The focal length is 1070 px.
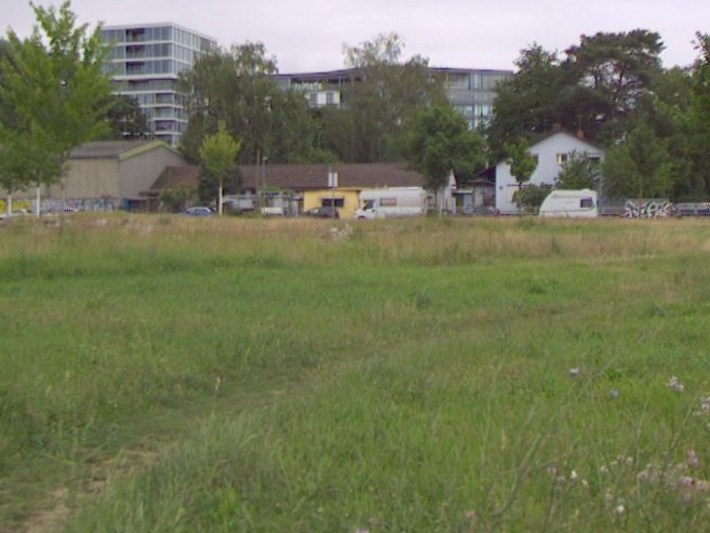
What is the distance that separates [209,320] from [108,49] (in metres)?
21.7

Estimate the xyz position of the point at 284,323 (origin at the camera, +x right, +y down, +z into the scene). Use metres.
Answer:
(-0.73, 0.56, 11.07)

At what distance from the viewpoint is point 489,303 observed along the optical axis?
1346cm

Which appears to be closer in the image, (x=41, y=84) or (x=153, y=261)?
(x=153, y=261)

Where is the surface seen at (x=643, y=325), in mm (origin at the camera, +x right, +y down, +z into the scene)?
(2734, 540, 10461)

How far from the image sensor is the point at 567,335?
10156mm

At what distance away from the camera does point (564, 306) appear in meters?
13.9

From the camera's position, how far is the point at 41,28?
3064 cm

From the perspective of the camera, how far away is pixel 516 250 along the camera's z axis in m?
26.3

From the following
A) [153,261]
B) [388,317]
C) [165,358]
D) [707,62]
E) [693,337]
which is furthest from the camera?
[707,62]

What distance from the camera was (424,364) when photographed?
27.8 ft

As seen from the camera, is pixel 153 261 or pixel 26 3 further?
pixel 26 3

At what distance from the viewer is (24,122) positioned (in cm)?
3213

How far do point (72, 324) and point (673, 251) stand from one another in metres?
19.9

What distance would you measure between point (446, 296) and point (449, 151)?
119 ft

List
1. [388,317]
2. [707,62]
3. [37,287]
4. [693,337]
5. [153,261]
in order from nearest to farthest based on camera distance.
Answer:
[693,337], [388,317], [37,287], [153,261], [707,62]

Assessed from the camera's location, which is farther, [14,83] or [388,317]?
[14,83]

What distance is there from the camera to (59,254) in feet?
64.5

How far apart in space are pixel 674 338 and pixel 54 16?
25462mm

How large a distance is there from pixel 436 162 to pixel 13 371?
43.2 meters

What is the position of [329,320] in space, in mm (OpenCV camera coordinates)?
(-278, 524, 11050)

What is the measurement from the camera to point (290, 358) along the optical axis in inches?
363

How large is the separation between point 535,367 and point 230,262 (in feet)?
40.1
